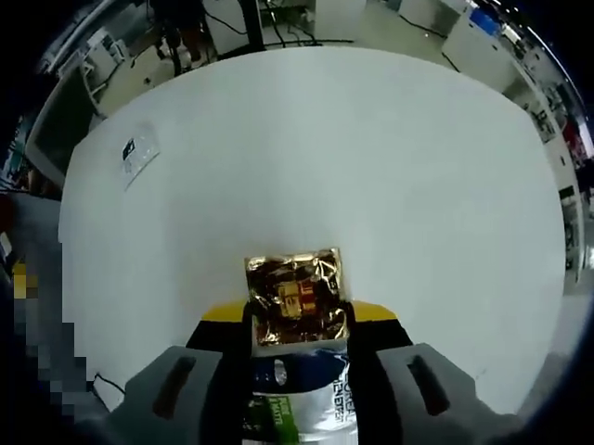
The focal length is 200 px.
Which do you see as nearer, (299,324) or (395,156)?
(299,324)

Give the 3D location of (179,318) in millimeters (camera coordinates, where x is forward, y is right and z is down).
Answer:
(128, -101, 84)

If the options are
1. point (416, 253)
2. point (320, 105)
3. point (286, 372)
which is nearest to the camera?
point (286, 372)

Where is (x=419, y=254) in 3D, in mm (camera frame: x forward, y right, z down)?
(137, 98, 29)

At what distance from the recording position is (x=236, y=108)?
15.6 cm

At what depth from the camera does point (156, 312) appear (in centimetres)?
12.8

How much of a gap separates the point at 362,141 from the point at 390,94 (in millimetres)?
80

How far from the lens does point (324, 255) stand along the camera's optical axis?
0.129 metres

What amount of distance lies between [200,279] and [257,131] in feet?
0.426

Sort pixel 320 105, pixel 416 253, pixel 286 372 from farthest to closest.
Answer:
pixel 320 105
pixel 416 253
pixel 286 372

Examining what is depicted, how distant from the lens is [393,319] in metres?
0.081

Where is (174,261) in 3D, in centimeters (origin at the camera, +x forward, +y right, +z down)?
(13.6, -10.2, 3.5)

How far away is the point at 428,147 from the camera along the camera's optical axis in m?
0.152

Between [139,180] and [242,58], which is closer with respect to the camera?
[139,180]

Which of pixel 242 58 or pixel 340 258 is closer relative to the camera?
pixel 340 258

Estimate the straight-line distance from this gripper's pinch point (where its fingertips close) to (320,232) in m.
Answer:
0.048

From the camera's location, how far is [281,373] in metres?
0.106

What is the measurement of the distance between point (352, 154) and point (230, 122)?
110 millimetres

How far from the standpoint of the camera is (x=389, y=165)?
14.9 cm

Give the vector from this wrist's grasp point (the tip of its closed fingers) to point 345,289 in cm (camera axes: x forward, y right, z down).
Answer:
(0.4, 2.2, -0.5)

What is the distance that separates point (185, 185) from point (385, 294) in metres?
0.185

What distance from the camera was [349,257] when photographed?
13.6cm

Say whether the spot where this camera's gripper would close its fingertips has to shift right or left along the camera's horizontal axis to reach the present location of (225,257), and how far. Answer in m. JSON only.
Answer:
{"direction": "left", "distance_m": 0.066}

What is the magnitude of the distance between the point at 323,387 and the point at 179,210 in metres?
0.178

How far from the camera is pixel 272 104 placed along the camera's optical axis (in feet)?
0.515

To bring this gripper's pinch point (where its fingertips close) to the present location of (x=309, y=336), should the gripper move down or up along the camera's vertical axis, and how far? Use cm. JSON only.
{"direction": "down", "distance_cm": 2.5}

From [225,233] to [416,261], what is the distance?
15.1cm
